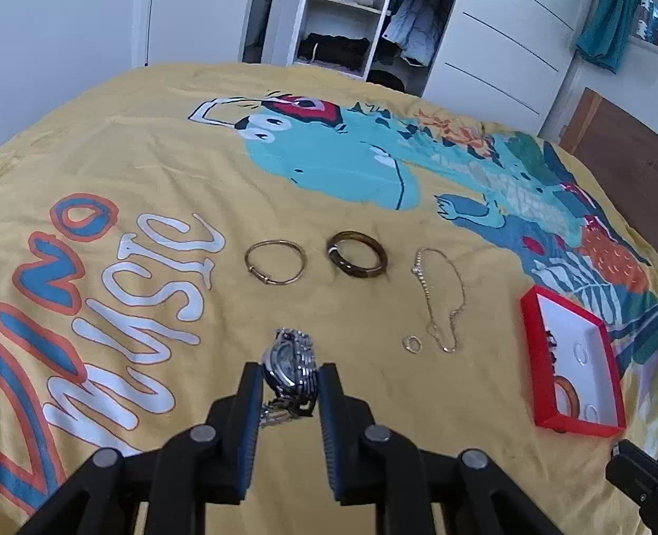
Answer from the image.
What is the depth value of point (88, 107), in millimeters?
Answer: 555 mm.
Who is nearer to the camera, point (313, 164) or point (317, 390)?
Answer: Point (317, 390).
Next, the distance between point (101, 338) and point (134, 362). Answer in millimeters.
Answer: 39 mm.
